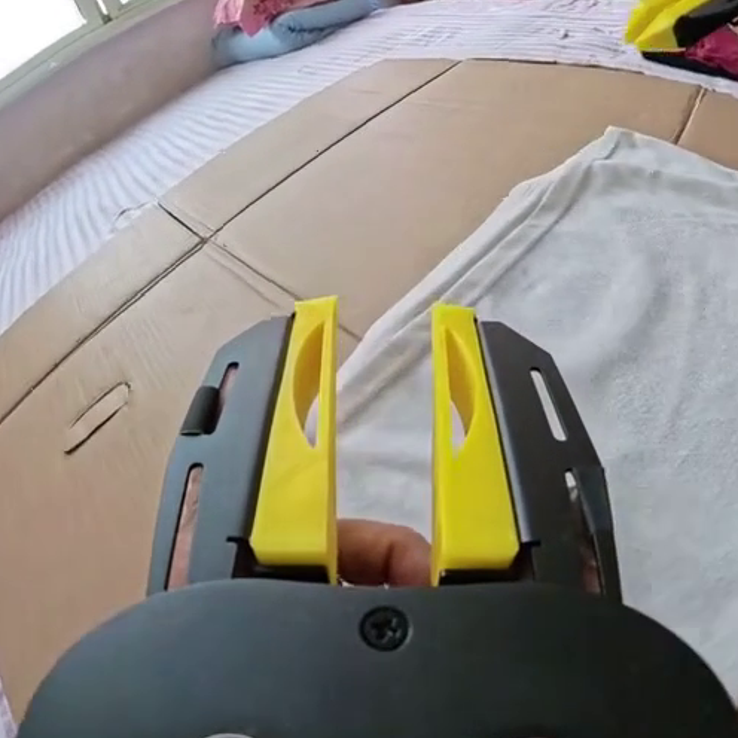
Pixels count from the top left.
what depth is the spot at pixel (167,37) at Approximately 1.950 meters
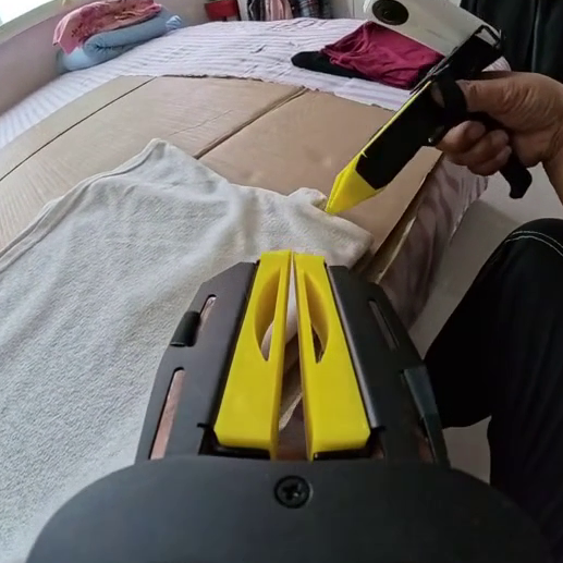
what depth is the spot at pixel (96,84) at Approximately 1.276 meters
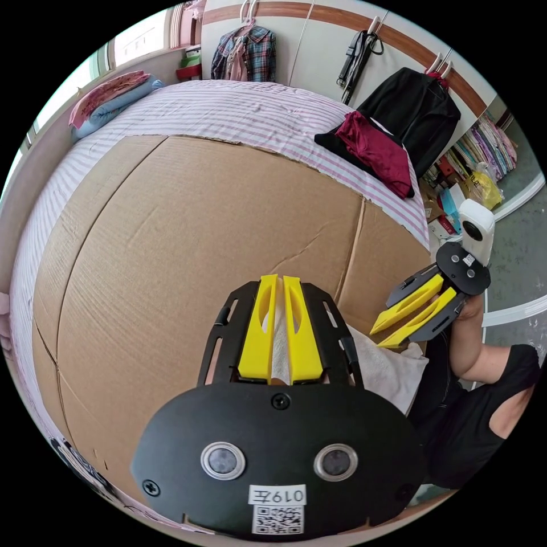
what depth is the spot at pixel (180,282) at Approximately 0.283 meters
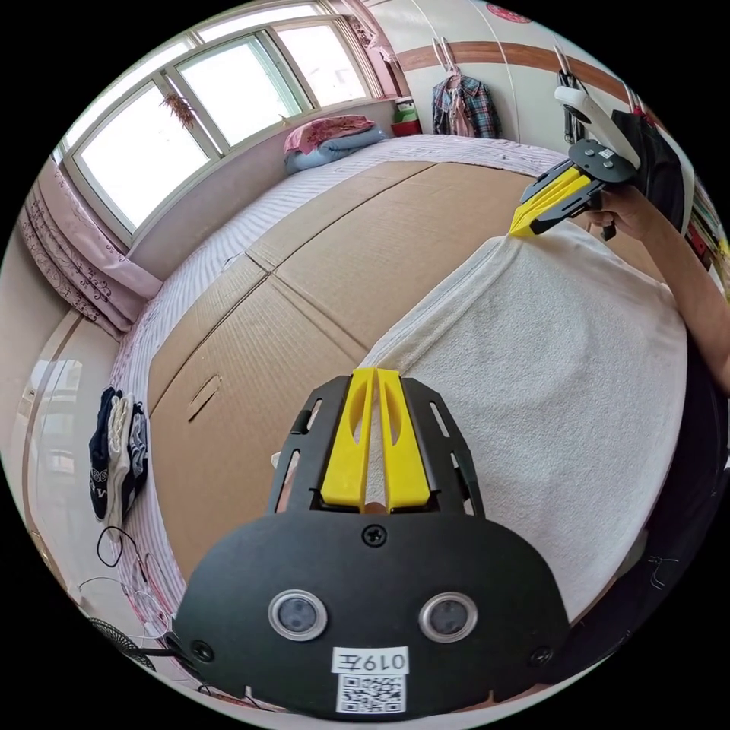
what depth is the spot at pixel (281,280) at Approximately 0.553 meters
